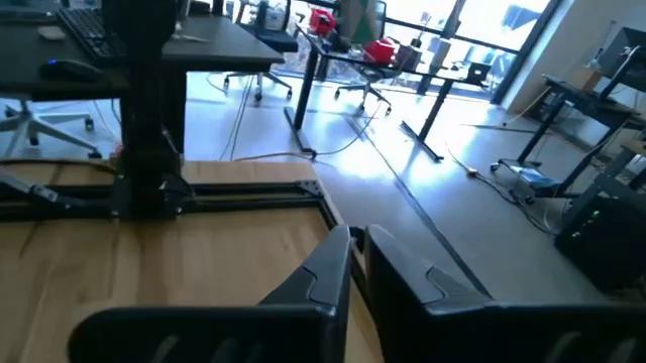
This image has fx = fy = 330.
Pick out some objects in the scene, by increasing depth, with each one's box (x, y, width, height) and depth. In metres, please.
- black metal frame: [0, 180, 367, 121]; 0.596 m
- black computer mouse: [39, 59, 64, 24]; 0.824 m
- black desk: [0, 16, 284, 136]; 1.106 m
- office chair: [0, 0, 101, 158]; 1.757 m
- black computer tower: [555, 197, 91, 95]; 2.233 m
- black desk: [491, 76, 155, 123]; 2.297 m
- red bag: [364, 38, 32, 26]; 2.341 m
- cardboard box: [568, 66, 35, 26]; 2.510 m
- black desk: [284, 24, 200, 137]; 2.931 m

